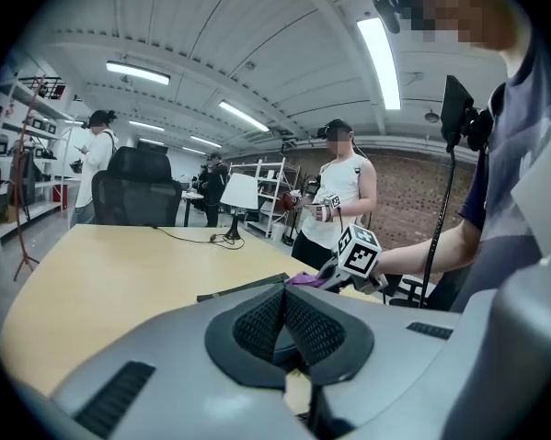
Camera-to-point at (160, 227) range? Give it in m.
0.649 m.

Camera distance of the point @ (303, 279)? Give it in m.
0.341 m.

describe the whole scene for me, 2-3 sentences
A gripper with dark textured fingers is in front of a light wood-coloured table in a large workshop-like room with strip lights on the ceiling. A lamp with a white shade stands at the far side of the table, next to an empty black office chair. Several people are standing around the room, with shelves and a brick wall behind them.

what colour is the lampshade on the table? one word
White

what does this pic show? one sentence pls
A wide-angle view from a gripper at a table in a workshop-like room, with several people standing around and a device with black-and-white markers near the table's edge.

Now find how far the point @ (303, 279) is from the point at (374, 152). Give it in m.
3.204 m.

